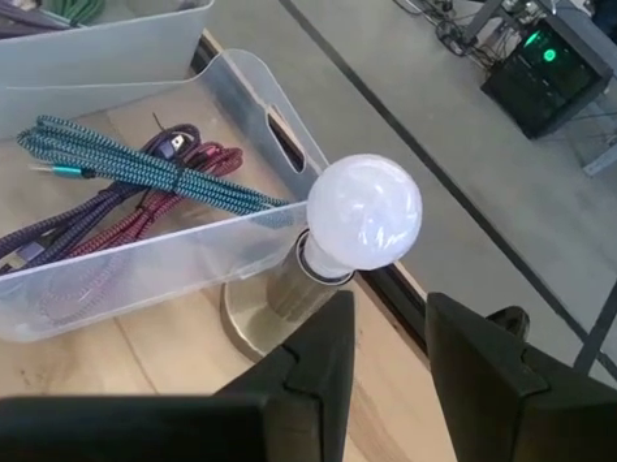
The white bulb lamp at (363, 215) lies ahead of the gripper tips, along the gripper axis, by 3.7 inches.
